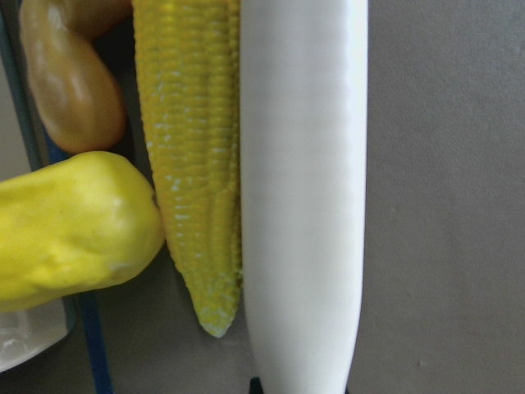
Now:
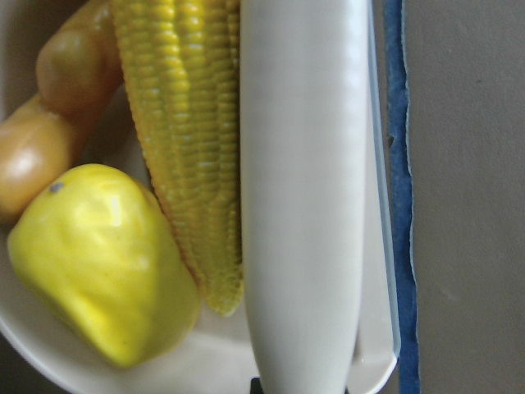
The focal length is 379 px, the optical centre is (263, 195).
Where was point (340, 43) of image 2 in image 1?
moved
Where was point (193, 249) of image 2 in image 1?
moved
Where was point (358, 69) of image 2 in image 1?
moved
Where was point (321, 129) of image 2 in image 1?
moved
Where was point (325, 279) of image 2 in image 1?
moved
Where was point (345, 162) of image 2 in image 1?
moved
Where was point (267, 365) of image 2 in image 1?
moved
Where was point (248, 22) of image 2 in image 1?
moved
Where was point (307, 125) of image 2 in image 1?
moved
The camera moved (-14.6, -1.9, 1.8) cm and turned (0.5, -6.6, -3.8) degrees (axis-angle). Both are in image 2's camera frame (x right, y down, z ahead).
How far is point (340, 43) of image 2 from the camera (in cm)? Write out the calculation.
In image 1: it moved, so can't triangulate
Estimated depth: about 9.9 cm
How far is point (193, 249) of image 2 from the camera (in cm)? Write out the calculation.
In image 1: it moved, so can't triangulate
Estimated depth: about 14.5 cm
